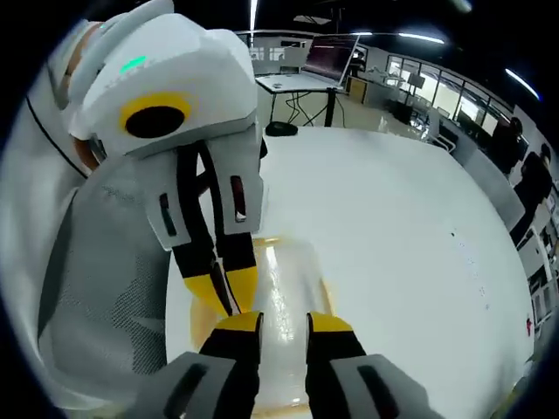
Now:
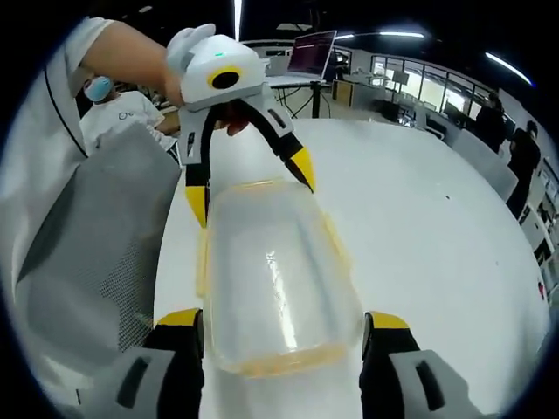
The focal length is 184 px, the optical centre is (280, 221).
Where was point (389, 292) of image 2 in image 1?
[375, 339]
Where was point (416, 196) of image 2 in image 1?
[421, 235]
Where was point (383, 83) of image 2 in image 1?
[397, 84]
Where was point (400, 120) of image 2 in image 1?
[412, 122]
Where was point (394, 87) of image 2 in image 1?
[408, 89]
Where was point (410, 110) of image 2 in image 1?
[422, 113]
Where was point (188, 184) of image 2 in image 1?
moved
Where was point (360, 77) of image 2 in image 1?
[375, 75]
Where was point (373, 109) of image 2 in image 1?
[385, 108]
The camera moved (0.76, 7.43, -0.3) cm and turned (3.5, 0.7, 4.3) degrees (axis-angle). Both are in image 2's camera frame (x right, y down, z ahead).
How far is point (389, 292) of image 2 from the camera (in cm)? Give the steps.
Same point in image 1: (375, 339)
Lens distortion: too large to triangulate
Estimated depth ≈ 18.0 cm
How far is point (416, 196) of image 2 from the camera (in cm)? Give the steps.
Same point in image 1: (421, 235)
Lens distortion: too large to triangulate
Estimated depth ≈ 29.6 cm
